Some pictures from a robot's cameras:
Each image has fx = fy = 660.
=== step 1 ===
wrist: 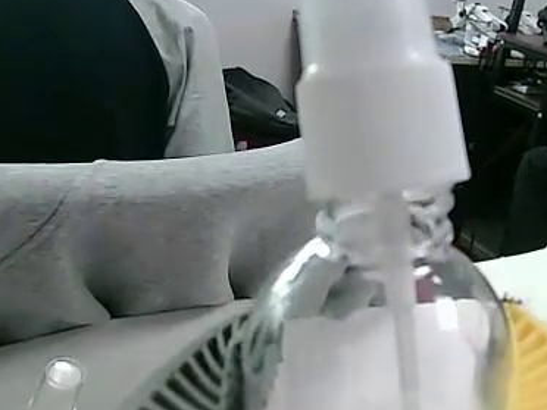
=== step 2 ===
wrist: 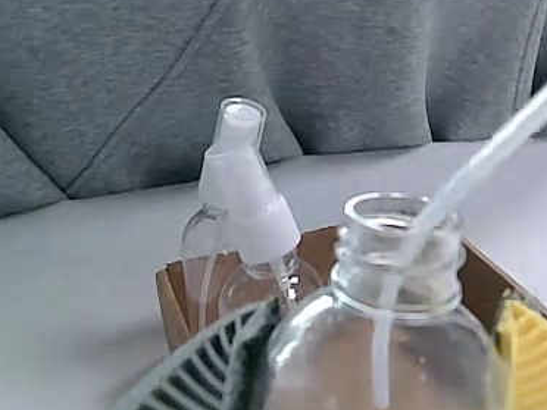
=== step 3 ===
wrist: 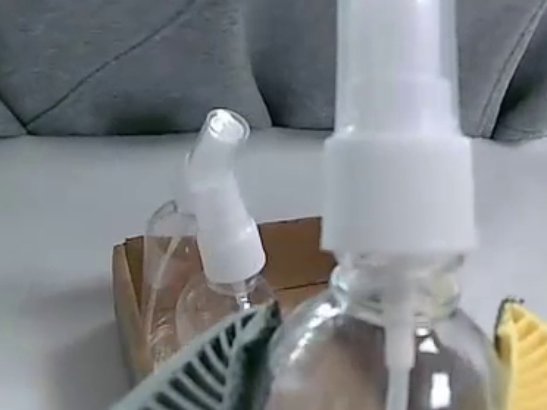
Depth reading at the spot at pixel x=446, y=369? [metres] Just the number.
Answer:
0.096
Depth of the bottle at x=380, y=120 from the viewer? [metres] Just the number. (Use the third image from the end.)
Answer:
0.087
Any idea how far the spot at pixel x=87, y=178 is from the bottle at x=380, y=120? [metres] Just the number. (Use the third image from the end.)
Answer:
0.412
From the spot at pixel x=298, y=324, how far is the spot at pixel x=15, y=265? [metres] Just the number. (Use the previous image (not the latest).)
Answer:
0.415
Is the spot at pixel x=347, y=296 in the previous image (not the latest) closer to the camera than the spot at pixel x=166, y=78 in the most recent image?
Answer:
Yes
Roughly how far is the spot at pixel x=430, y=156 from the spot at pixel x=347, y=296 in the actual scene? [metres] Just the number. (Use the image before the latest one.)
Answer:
0.447
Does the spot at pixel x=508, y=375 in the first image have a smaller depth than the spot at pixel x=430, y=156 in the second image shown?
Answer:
Yes
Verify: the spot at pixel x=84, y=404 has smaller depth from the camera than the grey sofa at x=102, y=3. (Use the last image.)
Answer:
Yes
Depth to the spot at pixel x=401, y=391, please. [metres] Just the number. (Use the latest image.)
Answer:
0.096
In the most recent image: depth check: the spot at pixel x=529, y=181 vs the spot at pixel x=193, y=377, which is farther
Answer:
spot at pixel x=529, y=181
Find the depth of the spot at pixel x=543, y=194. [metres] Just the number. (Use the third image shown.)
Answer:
0.506
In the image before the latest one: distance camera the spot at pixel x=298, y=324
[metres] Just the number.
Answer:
0.111
